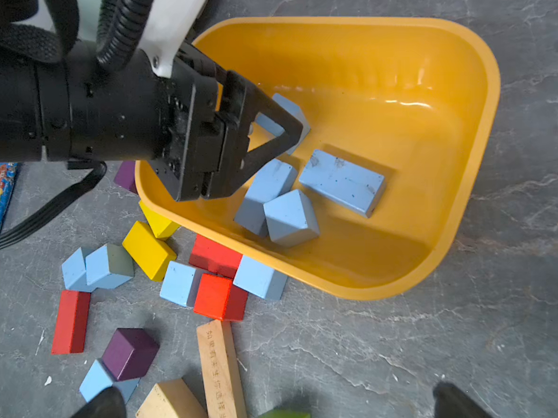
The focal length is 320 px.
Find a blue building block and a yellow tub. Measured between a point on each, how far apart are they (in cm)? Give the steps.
Blue building block: at (333, 177), depth ~ 24.1 cm
Yellow tub: at (393, 84), depth ~ 24.2 cm
Difference in the image plane ~ 8.0 cm
Depth difference = 24.2 - 24.1 = 0.1 cm
Straight-line distance = sqrt(difference in the image plane**2 + depth difference**2) = sqrt(8.0**2 + 0.1**2) = 8.0 cm
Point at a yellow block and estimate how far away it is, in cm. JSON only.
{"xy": [153, 254], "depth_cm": 30.5}
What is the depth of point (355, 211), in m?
0.237
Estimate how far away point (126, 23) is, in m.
0.119
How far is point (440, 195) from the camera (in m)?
0.220
